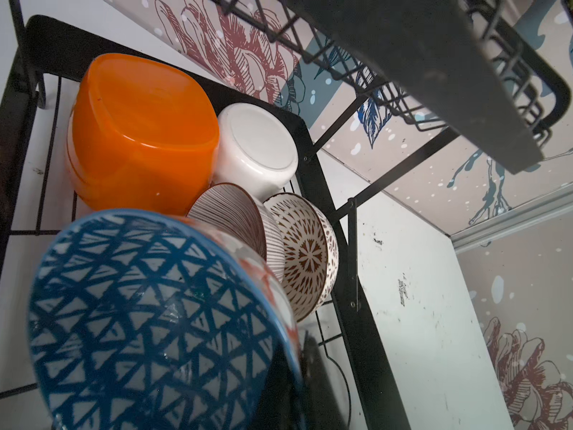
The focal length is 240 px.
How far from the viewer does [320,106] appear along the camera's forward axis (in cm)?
46.8

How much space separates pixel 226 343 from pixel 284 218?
0.492 feet

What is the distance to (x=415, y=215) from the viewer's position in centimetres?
61.0

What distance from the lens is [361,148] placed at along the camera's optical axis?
53.1 centimetres

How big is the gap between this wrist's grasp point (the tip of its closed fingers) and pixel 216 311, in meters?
0.056

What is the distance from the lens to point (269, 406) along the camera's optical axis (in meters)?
0.063

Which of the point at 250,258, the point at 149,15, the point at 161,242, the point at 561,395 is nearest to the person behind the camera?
the point at 250,258

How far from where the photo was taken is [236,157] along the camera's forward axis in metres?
0.242

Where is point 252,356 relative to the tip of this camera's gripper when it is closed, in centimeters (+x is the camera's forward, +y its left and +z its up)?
(3.1, 2.0, -1.9)

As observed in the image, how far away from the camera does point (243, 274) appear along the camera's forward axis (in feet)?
0.230

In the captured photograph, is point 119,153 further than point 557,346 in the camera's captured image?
No

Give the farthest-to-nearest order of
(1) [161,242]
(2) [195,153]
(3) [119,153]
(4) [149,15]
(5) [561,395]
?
1. (5) [561,395]
2. (4) [149,15]
3. (2) [195,153]
4. (3) [119,153]
5. (1) [161,242]

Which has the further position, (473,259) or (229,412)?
(473,259)

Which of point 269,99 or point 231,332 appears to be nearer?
point 231,332

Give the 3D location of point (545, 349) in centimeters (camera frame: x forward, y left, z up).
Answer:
(49.0, -54.9, -26.6)

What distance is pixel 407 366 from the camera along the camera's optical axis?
355mm

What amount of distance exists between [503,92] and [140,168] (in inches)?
7.82

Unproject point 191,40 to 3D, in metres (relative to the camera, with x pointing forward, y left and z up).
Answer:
(0.399, 0.155, 0.268)

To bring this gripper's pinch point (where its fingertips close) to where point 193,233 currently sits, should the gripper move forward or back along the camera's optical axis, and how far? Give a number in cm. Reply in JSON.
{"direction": "back", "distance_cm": 1.9}

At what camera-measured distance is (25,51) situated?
0.167 metres

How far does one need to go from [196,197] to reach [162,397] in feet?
0.470

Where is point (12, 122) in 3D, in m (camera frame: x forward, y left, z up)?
(0.167, 0.182, 0.058)

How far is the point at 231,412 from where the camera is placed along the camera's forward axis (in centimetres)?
12.1

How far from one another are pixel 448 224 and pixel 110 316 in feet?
2.591

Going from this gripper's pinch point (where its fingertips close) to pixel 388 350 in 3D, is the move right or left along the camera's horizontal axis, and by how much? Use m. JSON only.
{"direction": "right", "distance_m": 0.145}

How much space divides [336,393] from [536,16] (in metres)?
0.556
